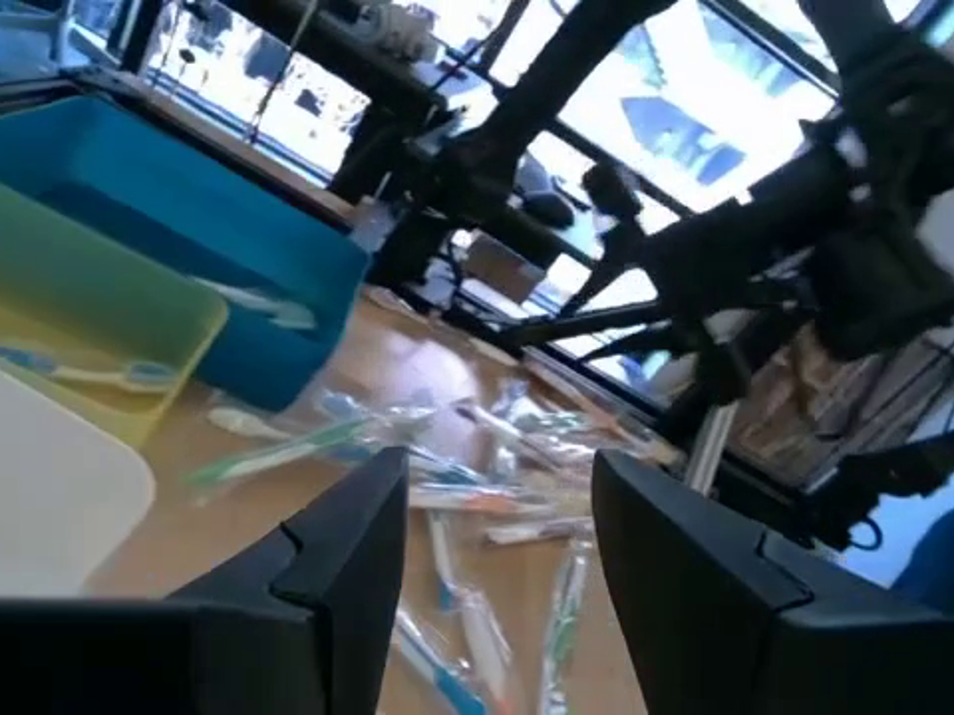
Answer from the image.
Left or right of the claw is the toothbrush at (148,378)? Tell me briefly.
The answer is left.
Given the gripper's current pointing direction, how far ahead of the fingertips is the toothbrush at (148,378)? Report lengths in mm. Tell me briefly.
About 251mm, forward only.
